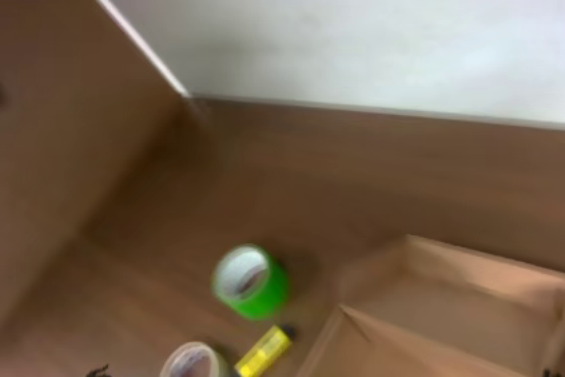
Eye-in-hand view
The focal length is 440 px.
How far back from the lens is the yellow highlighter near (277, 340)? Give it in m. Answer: 0.555 m.
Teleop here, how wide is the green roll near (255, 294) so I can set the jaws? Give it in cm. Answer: 11.1 cm.
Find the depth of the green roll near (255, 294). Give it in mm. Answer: 568 mm.
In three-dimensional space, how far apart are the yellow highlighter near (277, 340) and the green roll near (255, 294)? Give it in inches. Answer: 2.6 in.
